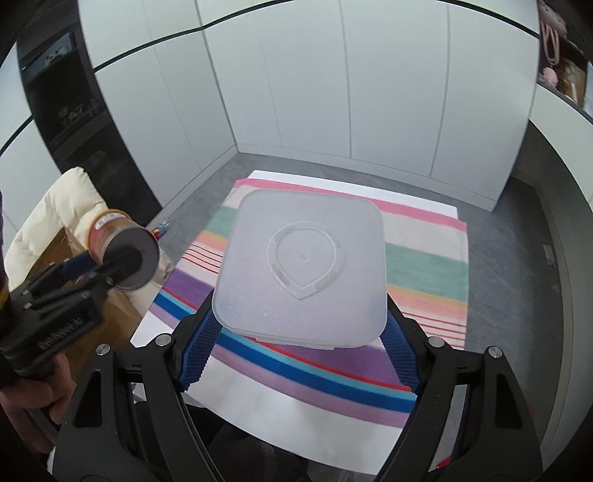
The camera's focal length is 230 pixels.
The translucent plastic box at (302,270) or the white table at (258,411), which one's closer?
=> The nearer to the camera, of the white table at (258,411) and the translucent plastic box at (302,270), is the translucent plastic box.
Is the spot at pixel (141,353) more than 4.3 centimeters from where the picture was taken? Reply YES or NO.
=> YES.
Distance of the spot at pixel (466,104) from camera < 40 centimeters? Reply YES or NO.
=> NO.
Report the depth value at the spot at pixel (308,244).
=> The spot at pixel (308,244) sits 11.1 centimeters from the camera.
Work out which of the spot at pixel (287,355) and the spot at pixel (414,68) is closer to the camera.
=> Of the two, the spot at pixel (287,355) and the spot at pixel (414,68), the one nearest the camera is the spot at pixel (287,355).
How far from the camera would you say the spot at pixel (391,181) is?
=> The spot at pixel (391,181) appears at a camera distance of 121.6 centimeters.
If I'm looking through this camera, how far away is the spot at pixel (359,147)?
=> Looking through the camera, the spot at pixel (359,147) is about 117.3 centimeters away.
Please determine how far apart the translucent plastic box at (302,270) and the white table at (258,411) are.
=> The distance separating the translucent plastic box at (302,270) and the white table at (258,411) is roughly 28.5 centimeters.
